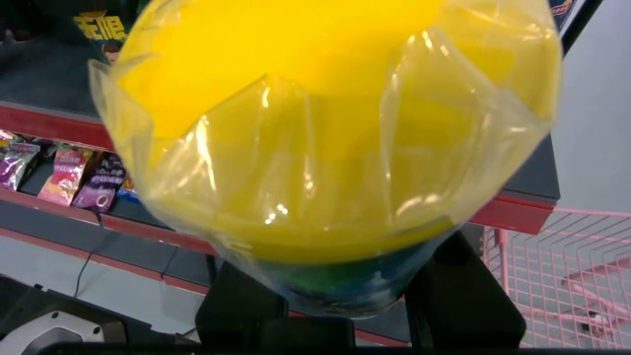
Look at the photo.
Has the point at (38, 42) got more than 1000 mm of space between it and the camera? no
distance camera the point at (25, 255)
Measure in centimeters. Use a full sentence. In camera coordinates, the point at (25, 255) has a depth of 129.3 cm.
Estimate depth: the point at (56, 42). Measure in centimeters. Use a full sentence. The distance between the lens and the point at (56, 42) is 55.1 cm.
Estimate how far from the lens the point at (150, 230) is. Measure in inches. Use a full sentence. The z-distance from the camera to the point at (150, 230) is 31.9 in.
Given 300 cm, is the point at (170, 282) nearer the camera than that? yes
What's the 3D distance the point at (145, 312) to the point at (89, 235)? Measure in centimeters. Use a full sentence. The distance from the point at (145, 312) to the point at (89, 235) is 37.6 cm.
